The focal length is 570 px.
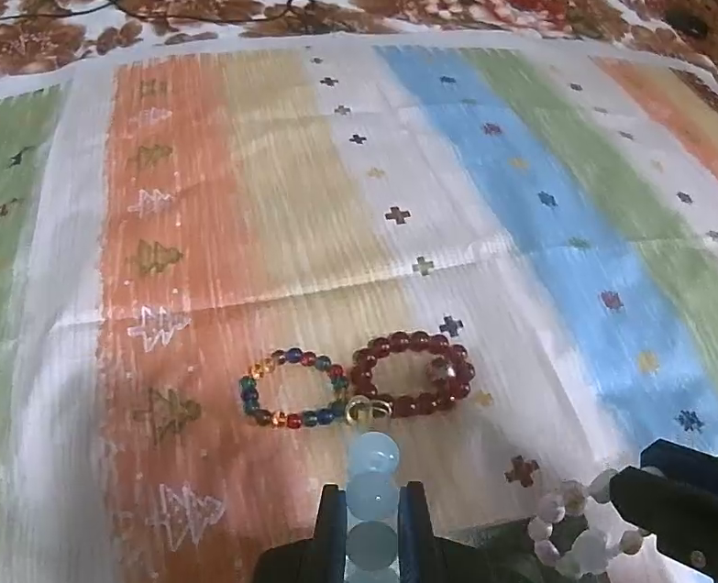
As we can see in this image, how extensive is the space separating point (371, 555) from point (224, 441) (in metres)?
0.205

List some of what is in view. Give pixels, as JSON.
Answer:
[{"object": "light blue bead bracelet", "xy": [374, 487]}, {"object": "multicoloured bracelet", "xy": [292, 389]}, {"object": "dark red bracelet", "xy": [411, 370]}]

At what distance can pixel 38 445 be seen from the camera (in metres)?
0.284

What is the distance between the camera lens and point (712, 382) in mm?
361

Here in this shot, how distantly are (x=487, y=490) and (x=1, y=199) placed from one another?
46.6cm

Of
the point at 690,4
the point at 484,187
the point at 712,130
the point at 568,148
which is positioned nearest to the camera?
the point at 484,187

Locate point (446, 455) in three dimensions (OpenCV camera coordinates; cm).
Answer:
(5.0, 9.2, 30.8)

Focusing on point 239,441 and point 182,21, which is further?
point 182,21

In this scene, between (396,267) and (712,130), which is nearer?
(396,267)

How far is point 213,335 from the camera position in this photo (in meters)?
0.353

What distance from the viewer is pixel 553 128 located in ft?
1.892

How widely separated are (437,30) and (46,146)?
1.747 ft

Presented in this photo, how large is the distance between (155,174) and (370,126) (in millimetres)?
206

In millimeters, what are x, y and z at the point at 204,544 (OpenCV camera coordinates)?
(-79, 125, 256)

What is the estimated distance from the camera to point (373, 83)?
598 mm

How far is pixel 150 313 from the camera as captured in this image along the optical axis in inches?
14.15

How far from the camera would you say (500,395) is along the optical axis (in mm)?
338

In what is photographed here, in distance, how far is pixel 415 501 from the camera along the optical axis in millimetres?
110
